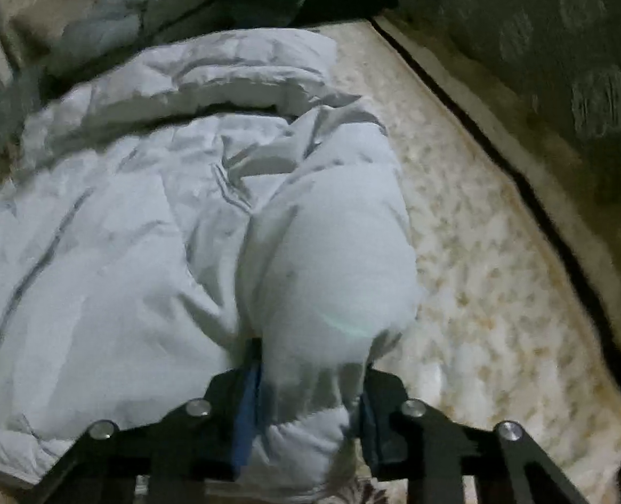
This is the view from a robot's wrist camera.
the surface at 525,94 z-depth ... 293 millimetres
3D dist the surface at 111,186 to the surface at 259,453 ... 231 millimetres
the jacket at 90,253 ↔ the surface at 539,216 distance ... 310 millimetres
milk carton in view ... NO
